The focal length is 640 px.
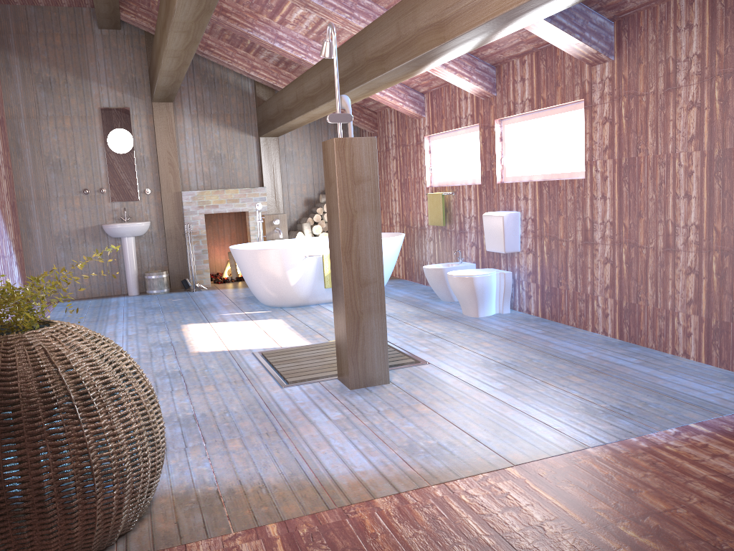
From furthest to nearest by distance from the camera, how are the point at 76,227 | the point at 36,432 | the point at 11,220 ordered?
the point at 76,227
the point at 11,220
the point at 36,432

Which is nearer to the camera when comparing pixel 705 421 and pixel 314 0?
pixel 705 421

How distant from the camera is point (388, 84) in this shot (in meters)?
4.94

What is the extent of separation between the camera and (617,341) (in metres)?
4.53

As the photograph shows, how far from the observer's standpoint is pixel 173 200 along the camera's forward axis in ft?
27.7

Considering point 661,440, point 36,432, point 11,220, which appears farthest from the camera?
point 11,220

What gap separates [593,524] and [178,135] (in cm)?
760

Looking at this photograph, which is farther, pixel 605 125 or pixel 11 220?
pixel 11 220

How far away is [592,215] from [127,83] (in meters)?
6.22

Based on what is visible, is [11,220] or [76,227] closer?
[11,220]

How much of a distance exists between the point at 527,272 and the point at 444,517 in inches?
143

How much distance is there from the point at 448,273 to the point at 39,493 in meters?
4.17

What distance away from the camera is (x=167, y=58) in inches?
227

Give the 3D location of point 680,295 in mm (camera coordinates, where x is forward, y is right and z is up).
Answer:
(4020, 1983, -129)

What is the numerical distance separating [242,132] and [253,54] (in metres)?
1.17

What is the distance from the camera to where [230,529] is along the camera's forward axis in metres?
2.28

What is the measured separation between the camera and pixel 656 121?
4.06 m

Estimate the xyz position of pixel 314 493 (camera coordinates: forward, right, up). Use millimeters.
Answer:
(2510, -208, -862)

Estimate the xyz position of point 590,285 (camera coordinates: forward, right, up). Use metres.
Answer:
(4.82, 1.69, -0.07)

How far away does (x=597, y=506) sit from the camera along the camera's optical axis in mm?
2292

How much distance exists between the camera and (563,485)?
246 cm

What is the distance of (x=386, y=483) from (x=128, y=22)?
7.07 metres

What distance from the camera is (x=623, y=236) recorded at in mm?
4436
